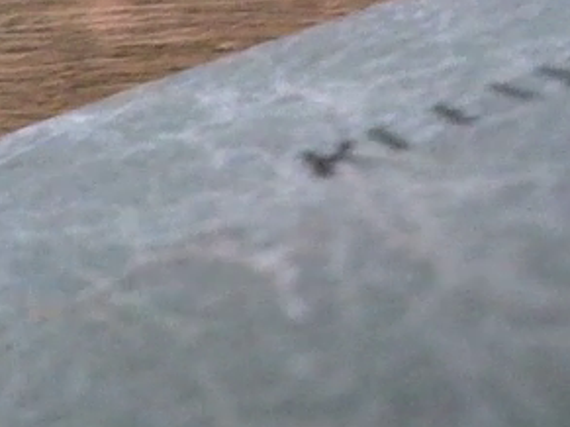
(1) Which is the far one, point (339, 263) or point (20, 91)?
Solution: Point (20, 91)
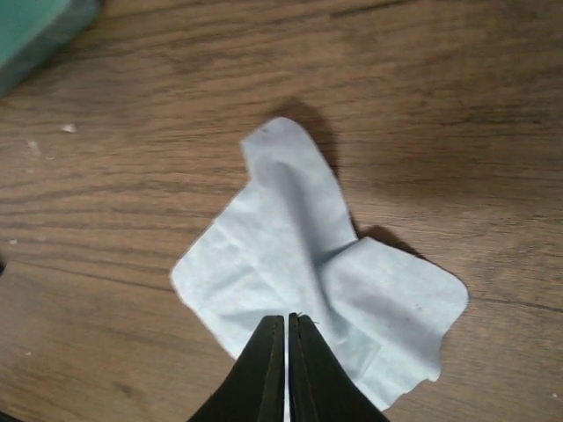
(2) Which is the far one, point (29, 404) or point (493, 31)?
Solution: Point (29, 404)
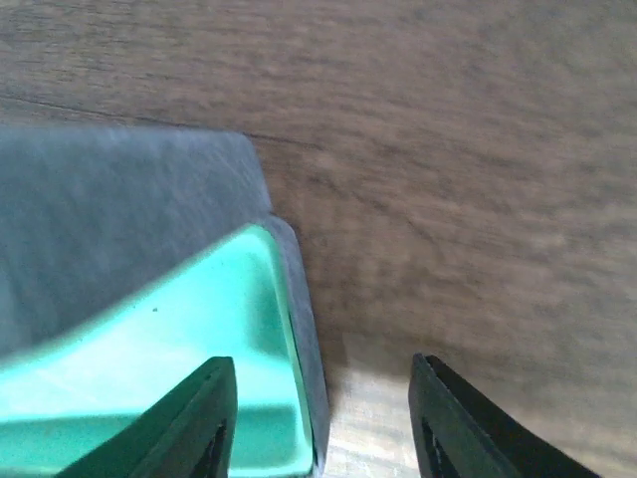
(3) Which is the far one, point (220, 383) or point (127, 49)?
Solution: Point (127, 49)
